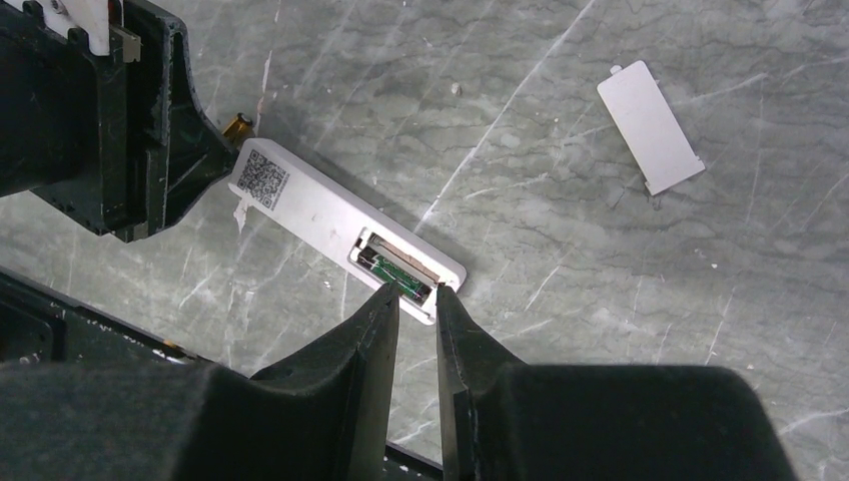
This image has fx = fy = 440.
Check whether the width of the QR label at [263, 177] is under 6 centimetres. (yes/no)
Yes
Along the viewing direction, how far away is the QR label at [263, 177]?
25.0 centimetres
